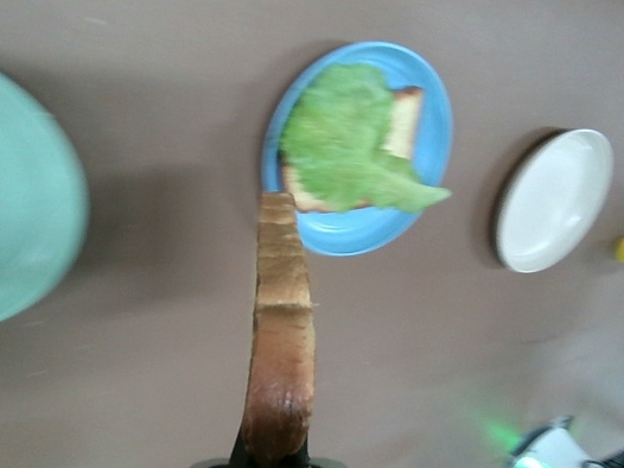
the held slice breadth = 0.7 in
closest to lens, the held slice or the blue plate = the held slice
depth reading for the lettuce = 15.2 in
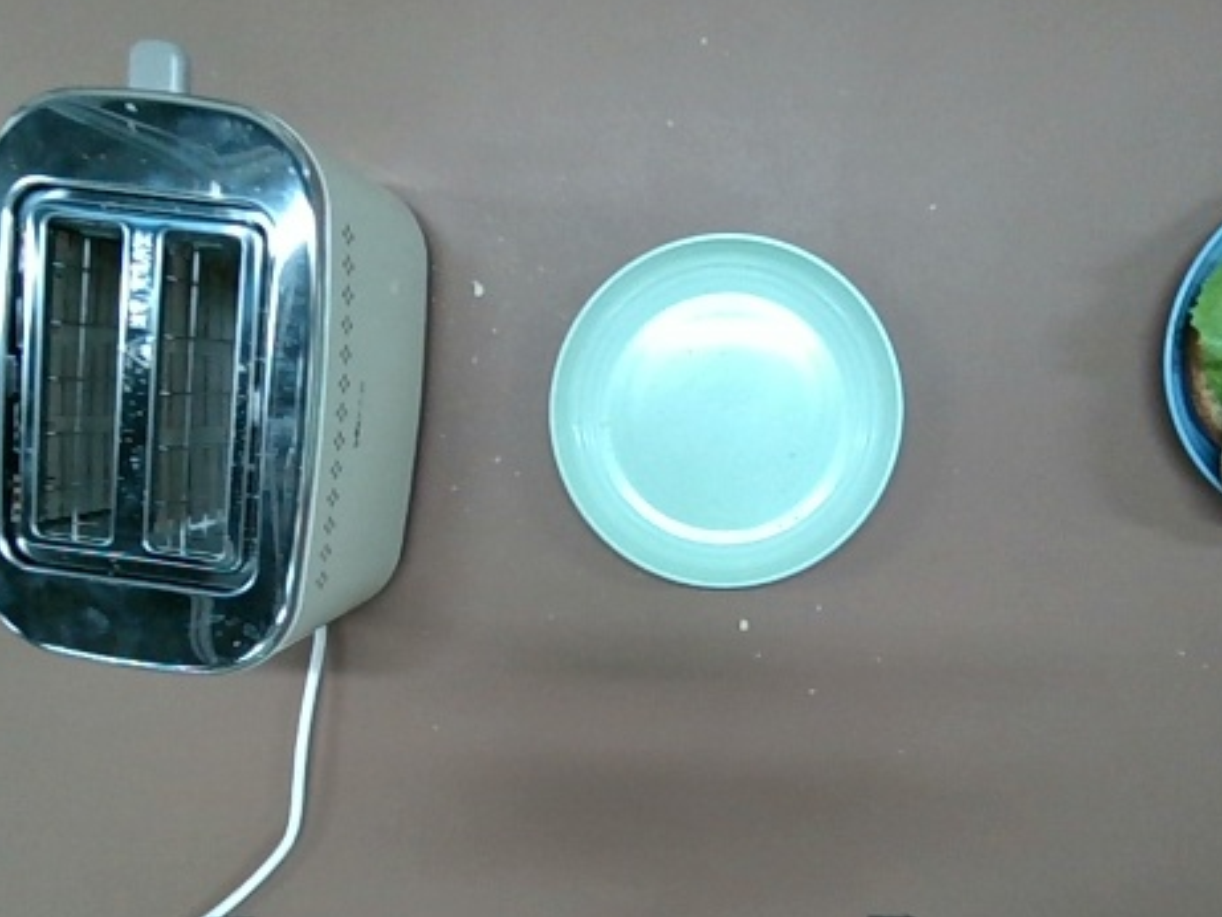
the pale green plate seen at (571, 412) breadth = 7.8 in
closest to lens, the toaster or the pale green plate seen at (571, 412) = the toaster
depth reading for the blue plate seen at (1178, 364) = 22.4 in
